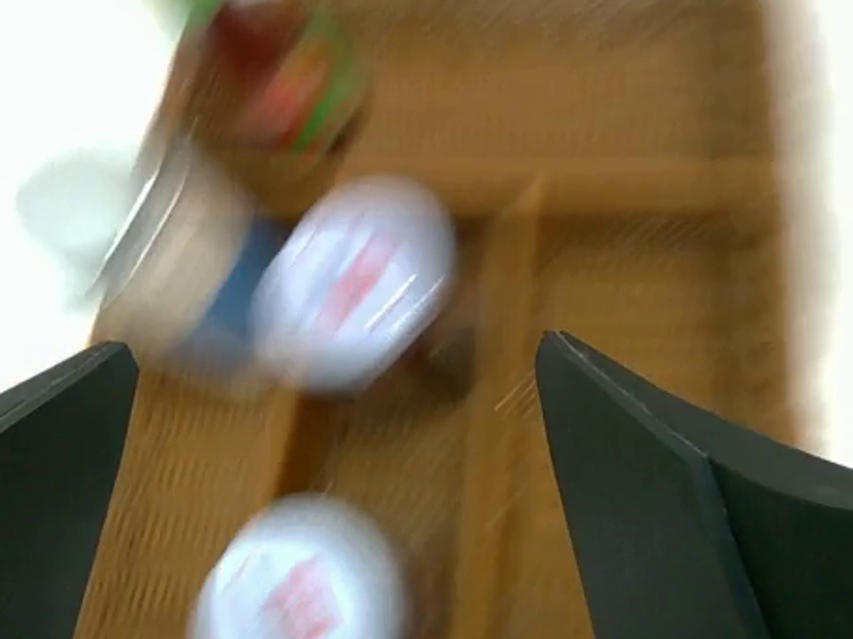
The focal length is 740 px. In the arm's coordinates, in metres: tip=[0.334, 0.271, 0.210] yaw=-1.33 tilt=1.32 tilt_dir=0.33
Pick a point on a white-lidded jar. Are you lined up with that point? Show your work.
White-lidded jar: pixel (303, 607)
Going straight down, the gripper lands at: (477, 461)
Gap right in the picture ≈ -0.048 m
Gap up in the picture ≈ -0.048 m
Picture right, in the arm's axes = (cos(yaw), sin(yaw)) = (cos(-1.33), sin(-1.33)) = (0.238, -0.971)
Picture up, in the arm's axes = (-sin(yaw), cos(yaw)) = (0.971, 0.238)
Move = gap right × picture right + gap up × picture up = -0.048 × (0.238, -0.971) + (-0.048) × (0.971, 0.238) = (-0.058, 0.035) m
Target = tip + move = (0.334, 0.271) + (-0.058, 0.035) = (0.276, 0.306) m
Length of the move = √((-0.058)² + 0.035²) = 0.068 m
Lined up (within 0.02 m)? 0.068 ≥ 0.02, so no
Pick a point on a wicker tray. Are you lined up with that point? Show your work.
Wicker tray: pixel (573, 93)
Going straight down, the gripper lands at: (477, 461)
Gap right in the picture ≈ 0.053 m
Gap up in the picture ≈ 0.179 m
Picture right, in the arm's axes = (cos(yaw), sin(yaw)) = (cos(-1.33), sin(-1.33)) = (0.238, -0.971)
Picture up, in the arm's axes = (-sin(yaw), cos(yaw)) = (0.971, 0.238)
Move = gap right × picture right + gap up × picture up = 0.053 × (0.238, -0.971) + 0.179 × (0.971, 0.238) = (0.186, -0.009) m
Target = tip + move = (0.334, 0.271) + (0.186, -0.009) = (0.520, 0.262) m
Length of the move = √(0.186² + (-0.009)²) = 0.186 m
Lined up (within 0.02 m)? 0.186 ≥ 0.02, so no
